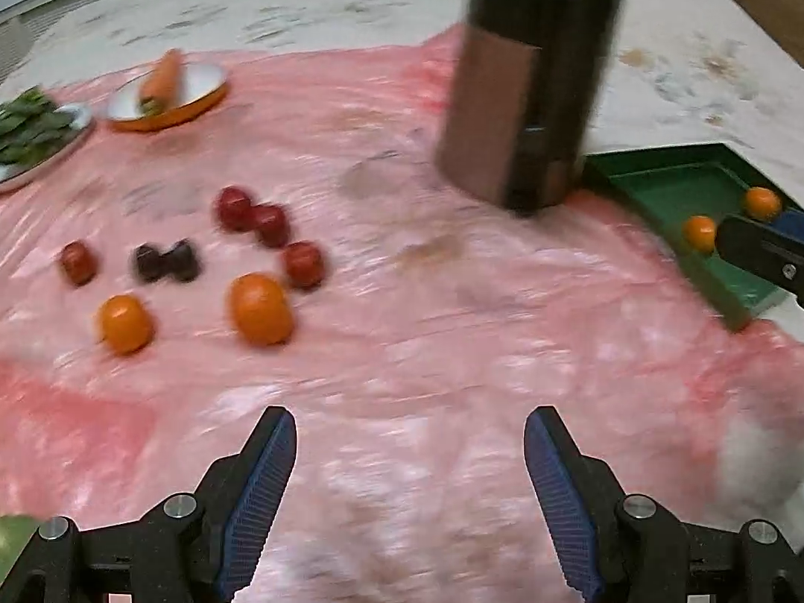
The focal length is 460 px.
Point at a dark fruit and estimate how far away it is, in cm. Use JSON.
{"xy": [302, 256], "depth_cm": 30.1}
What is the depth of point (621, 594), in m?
0.057
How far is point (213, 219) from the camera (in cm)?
34.6
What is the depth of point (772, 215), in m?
0.399
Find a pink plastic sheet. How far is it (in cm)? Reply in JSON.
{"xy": [410, 579], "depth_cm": 18.1}
